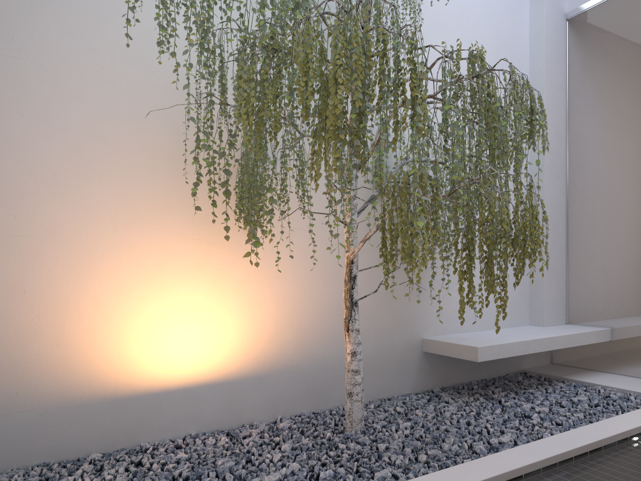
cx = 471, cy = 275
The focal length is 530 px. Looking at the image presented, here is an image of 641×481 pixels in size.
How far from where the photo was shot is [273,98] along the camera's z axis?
2242mm

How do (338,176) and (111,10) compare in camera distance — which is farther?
(111,10)

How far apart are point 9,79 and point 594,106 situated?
3911 millimetres

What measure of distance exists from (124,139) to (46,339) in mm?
1114

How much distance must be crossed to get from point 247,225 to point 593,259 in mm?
2867

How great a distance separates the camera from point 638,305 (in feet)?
13.9

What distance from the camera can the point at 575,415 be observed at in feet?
11.0

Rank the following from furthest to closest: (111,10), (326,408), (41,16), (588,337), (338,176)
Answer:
(588,337), (326,408), (111,10), (41,16), (338,176)

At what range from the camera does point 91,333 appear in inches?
110

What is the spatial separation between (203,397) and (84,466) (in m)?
0.66

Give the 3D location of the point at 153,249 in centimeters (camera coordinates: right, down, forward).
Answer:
(-178, -15, 296)

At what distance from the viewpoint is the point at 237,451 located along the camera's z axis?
2756 millimetres

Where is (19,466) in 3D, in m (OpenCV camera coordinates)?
(-2.21, 0.95, 2.62)

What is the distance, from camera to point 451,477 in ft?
7.56

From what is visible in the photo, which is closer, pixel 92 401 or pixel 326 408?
pixel 92 401

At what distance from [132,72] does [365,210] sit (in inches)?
61.7

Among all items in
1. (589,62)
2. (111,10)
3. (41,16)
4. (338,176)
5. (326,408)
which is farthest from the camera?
(589,62)

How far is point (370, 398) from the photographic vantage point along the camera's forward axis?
12.5 feet

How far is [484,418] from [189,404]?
1.75 meters

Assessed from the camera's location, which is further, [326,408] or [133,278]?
[326,408]

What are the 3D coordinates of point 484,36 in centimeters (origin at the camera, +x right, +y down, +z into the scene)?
(10, -203, 445)

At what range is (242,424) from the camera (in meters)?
3.27

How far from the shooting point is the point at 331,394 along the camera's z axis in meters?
3.63
